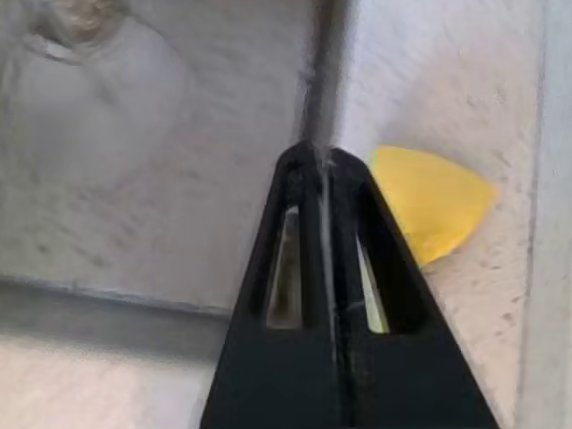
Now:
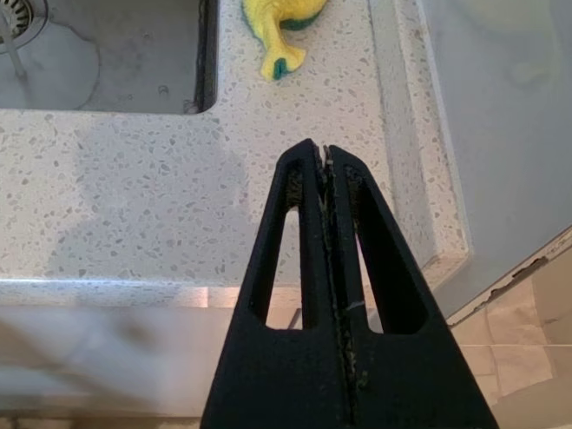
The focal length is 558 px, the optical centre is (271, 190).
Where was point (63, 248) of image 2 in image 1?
out of view
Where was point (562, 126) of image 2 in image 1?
out of view
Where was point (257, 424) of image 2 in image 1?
on the gripper
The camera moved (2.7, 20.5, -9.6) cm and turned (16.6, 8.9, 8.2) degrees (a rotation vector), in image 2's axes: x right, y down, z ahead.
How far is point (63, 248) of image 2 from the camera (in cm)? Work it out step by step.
In image 1: out of view, so can't triangulate
Depth ~ 27.1 cm
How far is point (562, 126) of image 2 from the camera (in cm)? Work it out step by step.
In image 1: out of view, so can't triangulate
Depth ~ 19.5 cm
